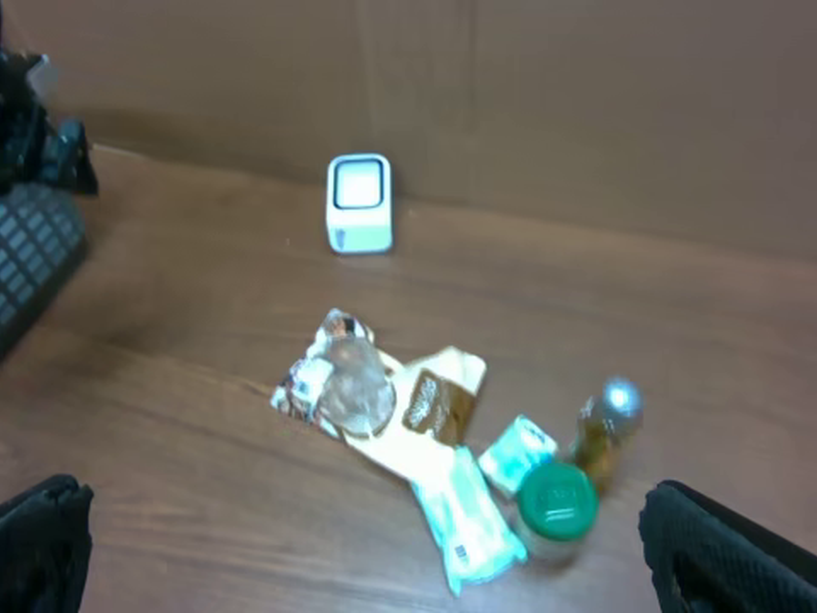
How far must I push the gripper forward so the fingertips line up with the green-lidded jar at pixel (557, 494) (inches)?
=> About 11.6 in.
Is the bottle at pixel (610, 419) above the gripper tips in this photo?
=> Yes.
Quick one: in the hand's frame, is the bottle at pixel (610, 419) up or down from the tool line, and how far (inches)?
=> Down 8.1 in.
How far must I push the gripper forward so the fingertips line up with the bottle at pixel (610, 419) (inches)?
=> About 12.1 in.
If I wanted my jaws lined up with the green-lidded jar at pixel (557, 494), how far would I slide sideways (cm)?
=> Right 15.2 cm.
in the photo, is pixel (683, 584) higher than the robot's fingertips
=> No.
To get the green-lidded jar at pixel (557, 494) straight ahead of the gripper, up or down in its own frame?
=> Down.
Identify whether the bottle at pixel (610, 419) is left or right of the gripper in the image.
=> Right.
